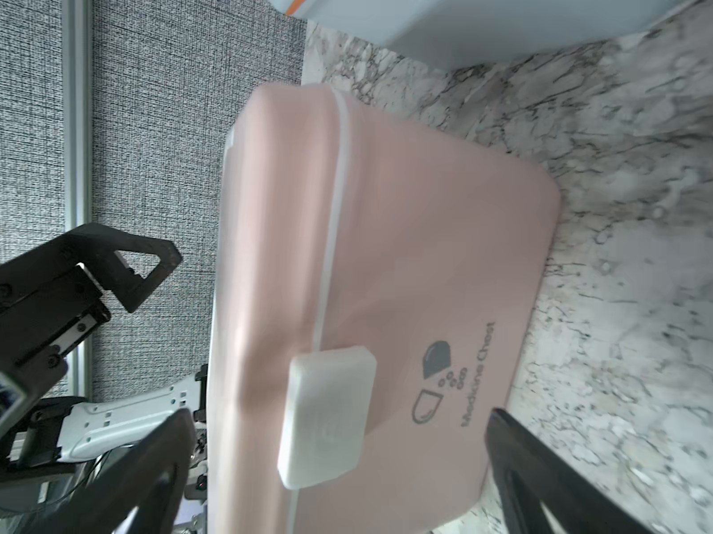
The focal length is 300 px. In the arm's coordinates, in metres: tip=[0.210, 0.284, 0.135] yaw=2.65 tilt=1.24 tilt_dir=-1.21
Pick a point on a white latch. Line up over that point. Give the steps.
White latch: pixel (325, 418)
Going straight down, the gripper lands at: (575, 396)
Gap right in the image: about -0.013 m
Gap up in the image: about 0.000 m
Image right, in the arm's axes = (cos(yaw), sin(yaw)) = (cos(2.65), sin(2.65)) = (-0.882, 0.472)
Image up, in the arm's axes = (-sin(yaw), cos(yaw)) = (-0.472, -0.882)
Move = gap right * image right + gap up * image up = -0.013 * (-0.882, 0.472) + 0.000 * (-0.472, -0.882) = (0.011, -0.006) m
Goal = tip + move = (0.210, 0.284) + (0.011, -0.006) = (0.221, 0.278) m
Length of the move = sqrt(0.011^2 + (-0.006)^2) = 0.013 m
Lined up to begin with (within 0.02 m)? 0.013 < 0.02, so yes
